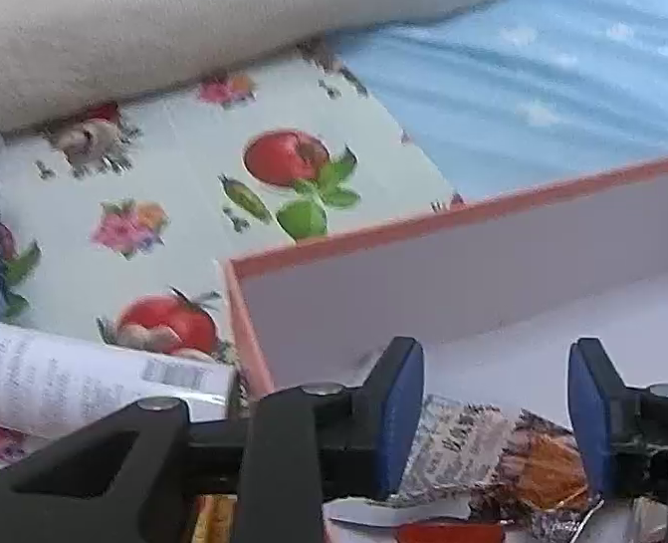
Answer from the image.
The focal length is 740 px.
1. Say the depth of the point at [636, 245].
47.0cm.
2. For this photo, is the point at [140, 474] or the point at [658, 196] closer to the camera?
The point at [140, 474].
3. What's farther from the viewpoint: the point at [0, 3] or the point at [520, 214]?
The point at [0, 3].
4. Depth to the point at [29, 306], please.
47.1cm.
5. Quick sanity check: the point at [356, 208] more than 100cm out from the camera? True or false?
False.
